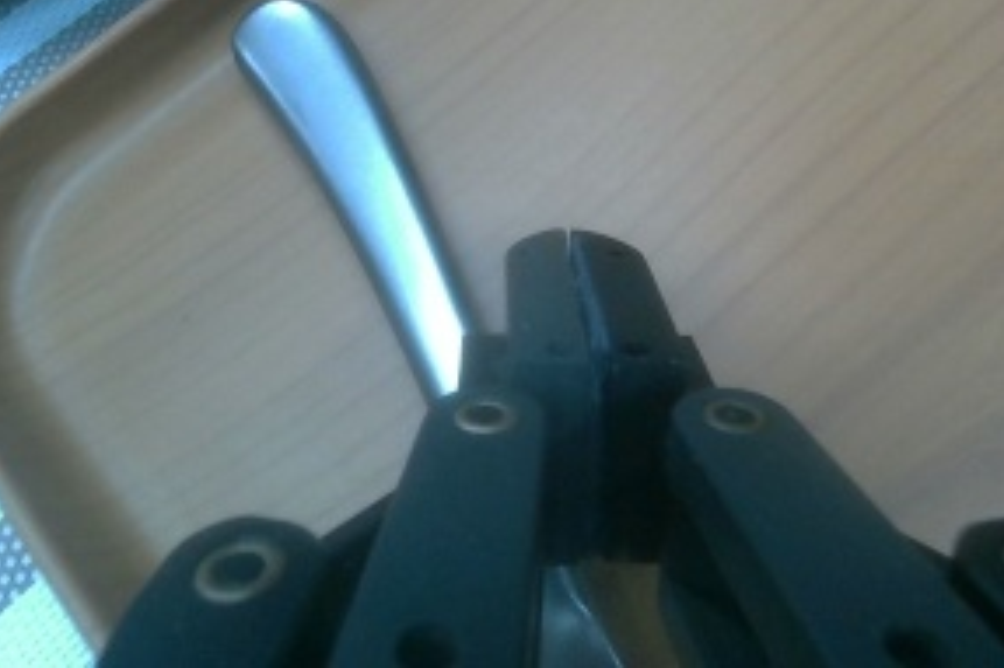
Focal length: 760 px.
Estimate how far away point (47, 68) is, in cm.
13.9
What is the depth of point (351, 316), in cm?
11.7
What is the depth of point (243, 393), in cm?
11.4
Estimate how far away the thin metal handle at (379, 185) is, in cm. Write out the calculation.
True span ≈ 1.3 cm
Endpoints: (338, 209), (411, 168)
Span in the image = √((411 − 338)² + (209 − 168)²) = 84 px
Depth = focal length × true span ÷ span in the image = 760 × 1.3 ÷ 84 = 11.8 cm
